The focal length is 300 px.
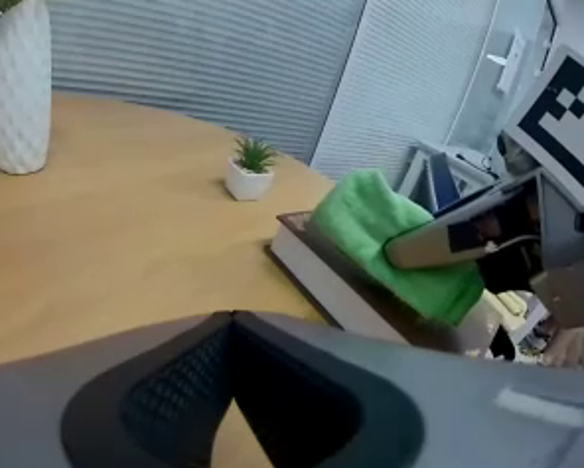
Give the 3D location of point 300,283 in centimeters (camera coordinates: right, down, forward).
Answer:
(0.9, 4.9, 30.3)

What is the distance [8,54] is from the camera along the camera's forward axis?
0.564 feet

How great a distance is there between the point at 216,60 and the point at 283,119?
12.92 inches

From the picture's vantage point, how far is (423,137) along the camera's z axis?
157.6 cm

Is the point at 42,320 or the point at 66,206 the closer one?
the point at 42,320

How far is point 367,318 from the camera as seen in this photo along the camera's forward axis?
9.79 inches

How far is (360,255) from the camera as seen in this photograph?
0.247 meters

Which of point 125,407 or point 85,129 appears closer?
point 125,407

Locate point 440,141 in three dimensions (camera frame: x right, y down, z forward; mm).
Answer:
(939, -536, 1732)

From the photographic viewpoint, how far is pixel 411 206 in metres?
0.243

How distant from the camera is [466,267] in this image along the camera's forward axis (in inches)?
8.63

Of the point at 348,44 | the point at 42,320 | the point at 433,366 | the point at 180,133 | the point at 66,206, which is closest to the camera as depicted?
the point at 433,366

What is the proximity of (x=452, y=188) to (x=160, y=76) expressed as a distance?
3.378 feet

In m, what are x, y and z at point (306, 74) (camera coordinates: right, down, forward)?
(0.065, -0.533, 0.911)

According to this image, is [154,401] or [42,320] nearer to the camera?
[154,401]

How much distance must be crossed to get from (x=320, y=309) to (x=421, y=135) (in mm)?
1560

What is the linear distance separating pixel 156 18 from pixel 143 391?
796 millimetres

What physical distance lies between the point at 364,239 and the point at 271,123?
0.808 metres

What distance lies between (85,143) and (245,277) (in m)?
0.335

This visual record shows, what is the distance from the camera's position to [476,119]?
6.264ft

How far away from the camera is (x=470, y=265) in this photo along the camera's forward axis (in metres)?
0.219

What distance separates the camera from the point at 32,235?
20.8 centimetres

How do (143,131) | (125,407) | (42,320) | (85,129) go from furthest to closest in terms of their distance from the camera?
1. (143,131)
2. (85,129)
3. (42,320)
4. (125,407)
